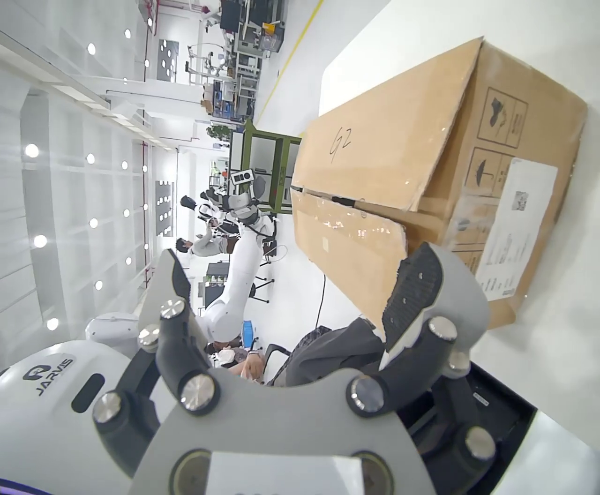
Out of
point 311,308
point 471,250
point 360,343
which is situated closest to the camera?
point 471,250

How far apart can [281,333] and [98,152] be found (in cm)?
567.0

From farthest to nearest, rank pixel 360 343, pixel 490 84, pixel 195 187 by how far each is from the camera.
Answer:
1. pixel 195 187
2. pixel 360 343
3. pixel 490 84

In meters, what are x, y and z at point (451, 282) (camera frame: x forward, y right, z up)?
(0.075, 0.056, -0.014)

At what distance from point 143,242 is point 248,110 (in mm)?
4637

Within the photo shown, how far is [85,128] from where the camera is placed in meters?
4.558

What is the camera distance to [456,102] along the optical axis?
0.440 ft

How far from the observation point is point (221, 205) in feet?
1.840

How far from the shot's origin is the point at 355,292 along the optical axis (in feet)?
0.860

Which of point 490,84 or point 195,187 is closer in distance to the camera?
point 490,84

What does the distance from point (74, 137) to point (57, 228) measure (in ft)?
6.259

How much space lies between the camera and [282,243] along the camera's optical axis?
3.425m

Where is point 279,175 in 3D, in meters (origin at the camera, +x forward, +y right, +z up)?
(1.935, -0.086, 0.582)

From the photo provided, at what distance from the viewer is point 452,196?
15.2cm

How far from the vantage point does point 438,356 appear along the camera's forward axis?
0.203 feet

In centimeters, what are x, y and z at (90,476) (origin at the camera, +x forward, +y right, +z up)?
(24.9, -24.7, -29.2)

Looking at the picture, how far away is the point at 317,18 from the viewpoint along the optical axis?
2.400 meters

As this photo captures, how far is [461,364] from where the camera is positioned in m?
0.068

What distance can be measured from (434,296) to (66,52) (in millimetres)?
6269

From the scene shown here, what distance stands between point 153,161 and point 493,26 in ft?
24.992

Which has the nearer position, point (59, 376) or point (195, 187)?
point (59, 376)

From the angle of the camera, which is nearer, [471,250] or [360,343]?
[471,250]

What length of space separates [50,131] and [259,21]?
4341 millimetres
